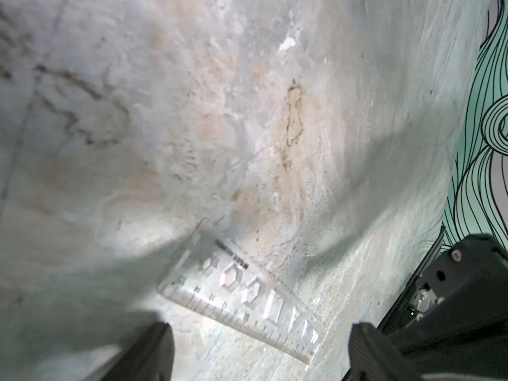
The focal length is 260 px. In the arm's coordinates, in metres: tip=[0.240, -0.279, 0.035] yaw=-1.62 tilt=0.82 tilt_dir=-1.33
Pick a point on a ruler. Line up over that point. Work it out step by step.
Ruler: pixel (216, 282)
Going straight down, the gripper lands at: (214, 298)
Offset right in the picture: about 0.002 m
Offset up in the picture: about 0.007 m
Picture right, in the arm's axes = (cos(yaw), sin(yaw)) = (cos(-1.62), sin(-1.62)) = (-0.049, -0.999)
Picture up, in the arm's axes = (-sin(yaw), cos(yaw)) = (0.999, -0.049)
Move = offset right * picture right + offset up * picture up = 0.002 * (-0.049, -0.999) + 0.007 * (0.999, -0.049) = (0.007, -0.002) m
Target = tip + move = (0.240, -0.279) + (0.007, -0.002) = (0.247, -0.281) m
Distance to move = sqrt(0.007^2 + (-0.002)^2) = 0.007 m
Already lined up (within 0.02 m)? 0.007 < 0.02, so yes
